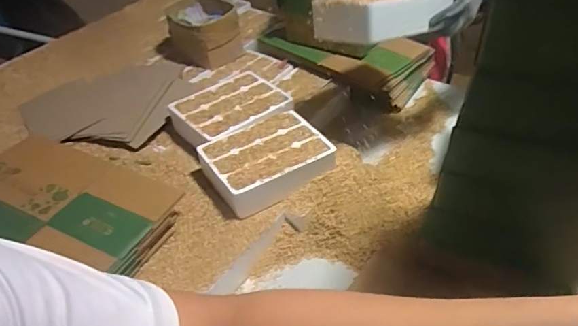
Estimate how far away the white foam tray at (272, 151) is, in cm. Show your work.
Edges: (215, 190), (323, 135)
True span ~ 26.3 cm
Apparent span = sqrt((323 - 215)**2 + (190 - 135)**2) = 121 px
Focal length ~ 470 px
Depth = focal length * true span / apparent span = 470 * 26.3 / 121 = 102.2 cm
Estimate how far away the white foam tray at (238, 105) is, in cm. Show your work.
Edges: (176, 131), (281, 89)
True span ~ 27.5 cm
Apparent span = sqrt((281 - 176)**2 + (131 - 89)**2) = 113 px
Depth = focal length * true span / apparent span = 470 * 27.5 / 113 = 114.4 cm
